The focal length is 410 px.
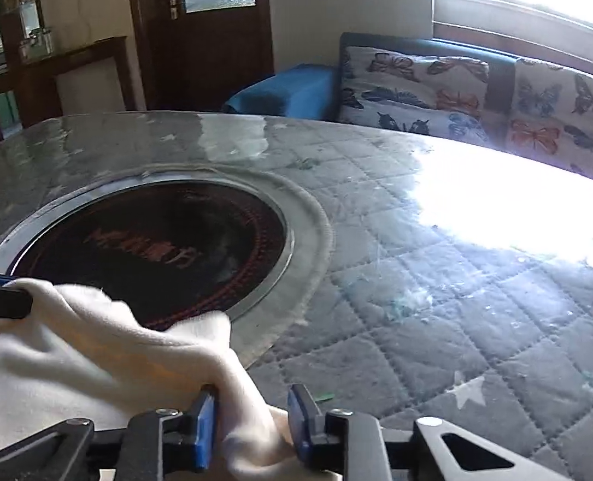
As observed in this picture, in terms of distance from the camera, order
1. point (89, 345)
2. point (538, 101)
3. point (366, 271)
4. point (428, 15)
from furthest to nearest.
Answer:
1. point (428, 15)
2. point (538, 101)
3. point (366, 271)
4. point (89, 345)

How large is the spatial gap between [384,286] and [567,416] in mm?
139

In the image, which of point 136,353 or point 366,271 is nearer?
point 136,353

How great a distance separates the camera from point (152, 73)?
2.253 metres

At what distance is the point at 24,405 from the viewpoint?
0.402 feet

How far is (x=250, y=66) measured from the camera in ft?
7.090

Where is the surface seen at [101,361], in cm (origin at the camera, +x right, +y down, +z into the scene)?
(-8.4, 5.1, 15.5)

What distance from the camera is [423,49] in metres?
1.573

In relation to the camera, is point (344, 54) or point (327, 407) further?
point (344, 54)

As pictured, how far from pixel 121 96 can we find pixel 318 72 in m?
1.373

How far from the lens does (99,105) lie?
2342mm

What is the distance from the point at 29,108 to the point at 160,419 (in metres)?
2.431

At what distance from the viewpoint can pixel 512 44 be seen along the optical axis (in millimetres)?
1761

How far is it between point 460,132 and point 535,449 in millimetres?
1482

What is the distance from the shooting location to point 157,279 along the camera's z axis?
0.268m

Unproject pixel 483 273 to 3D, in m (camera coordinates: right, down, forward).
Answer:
(0.133, 0.020, 0.265)

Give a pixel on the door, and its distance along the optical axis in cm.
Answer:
[211, 7], 217.4 cm

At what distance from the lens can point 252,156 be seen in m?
0.446
